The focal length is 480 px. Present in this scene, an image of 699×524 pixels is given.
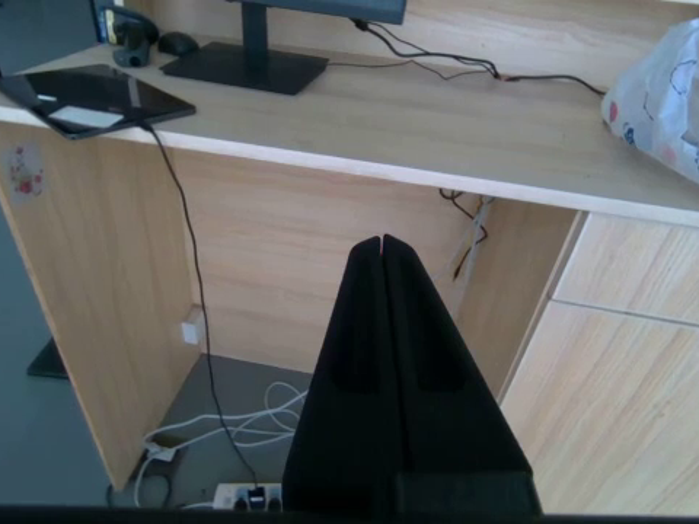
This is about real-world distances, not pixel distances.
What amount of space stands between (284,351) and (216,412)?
25.6 centimetres

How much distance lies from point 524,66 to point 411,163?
1.613 feet

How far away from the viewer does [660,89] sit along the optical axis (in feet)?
1.893

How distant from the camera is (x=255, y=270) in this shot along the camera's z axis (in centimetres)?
127.0

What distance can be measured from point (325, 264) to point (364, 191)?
234mm

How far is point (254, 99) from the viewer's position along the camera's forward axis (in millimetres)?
677

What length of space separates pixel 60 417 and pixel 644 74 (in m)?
1.534

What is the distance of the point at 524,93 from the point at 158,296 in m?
0.904

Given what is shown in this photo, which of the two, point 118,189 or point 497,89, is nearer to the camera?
point 497,89

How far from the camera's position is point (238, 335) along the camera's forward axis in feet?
4.670

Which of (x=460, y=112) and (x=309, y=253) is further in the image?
(x=309, y=253)

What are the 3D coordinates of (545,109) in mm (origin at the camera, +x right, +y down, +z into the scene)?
(311, -238, 759)

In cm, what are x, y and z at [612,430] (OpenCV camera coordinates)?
(40.2, 25.7, 72.4)

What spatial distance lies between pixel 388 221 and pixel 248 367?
25.88 inches

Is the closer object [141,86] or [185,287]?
[141,86]

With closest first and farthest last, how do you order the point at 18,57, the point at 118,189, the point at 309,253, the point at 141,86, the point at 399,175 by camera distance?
the point at 399,175 < the point at 141,86 < the point at 118,189 < the point at 309,253 < the point at 18,57

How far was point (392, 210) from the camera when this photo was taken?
3.634 ft

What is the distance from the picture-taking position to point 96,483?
3.928 ft

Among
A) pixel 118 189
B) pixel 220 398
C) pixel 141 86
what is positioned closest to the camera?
pixel 141 86

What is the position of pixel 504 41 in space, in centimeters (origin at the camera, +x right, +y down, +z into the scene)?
(28.1, -39.4, 86.7)

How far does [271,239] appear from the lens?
3.953ft

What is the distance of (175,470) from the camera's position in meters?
1.207

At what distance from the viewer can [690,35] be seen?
1.904 ft
